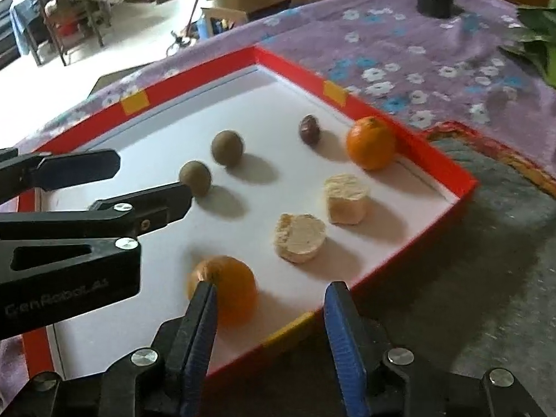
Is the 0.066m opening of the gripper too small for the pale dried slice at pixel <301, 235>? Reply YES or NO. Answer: NO
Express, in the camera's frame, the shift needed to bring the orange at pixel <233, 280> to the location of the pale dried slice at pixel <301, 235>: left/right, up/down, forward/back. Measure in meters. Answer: Right by 0.033m / up by 0.019m / forward by 0.024m
